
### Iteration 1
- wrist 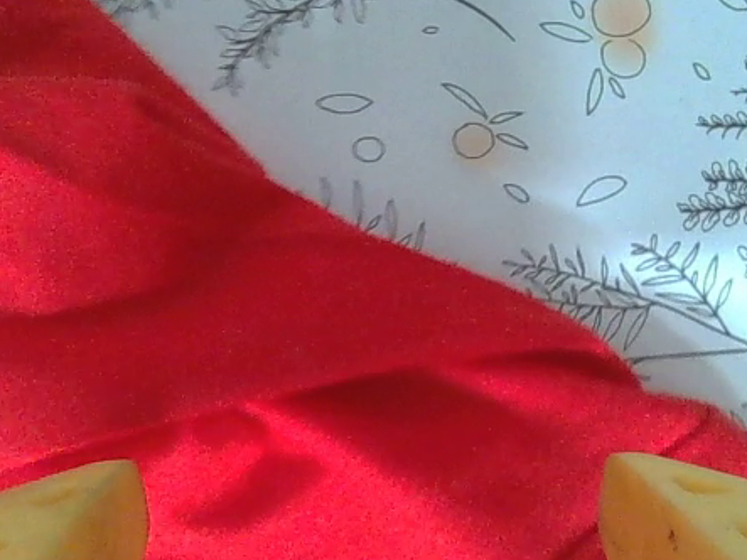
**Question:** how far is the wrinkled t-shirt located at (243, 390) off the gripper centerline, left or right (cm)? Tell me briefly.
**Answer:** I'd say 2.3 cm to the left.


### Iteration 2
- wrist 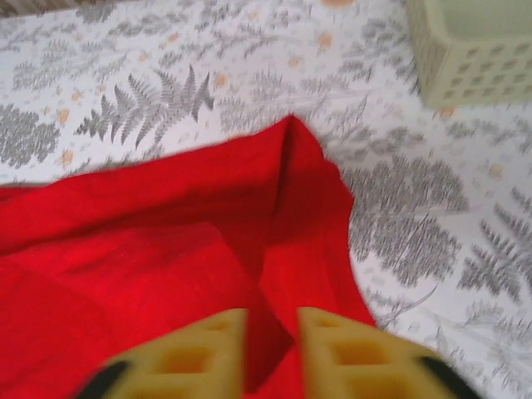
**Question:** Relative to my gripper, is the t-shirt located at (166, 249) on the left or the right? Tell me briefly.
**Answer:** Left, no doubt.

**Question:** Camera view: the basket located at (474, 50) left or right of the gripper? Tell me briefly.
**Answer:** For the basket located at (474, 50), it's right.

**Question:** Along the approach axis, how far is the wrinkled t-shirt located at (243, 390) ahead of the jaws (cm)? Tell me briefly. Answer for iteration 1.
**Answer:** It's 2.5 cm.

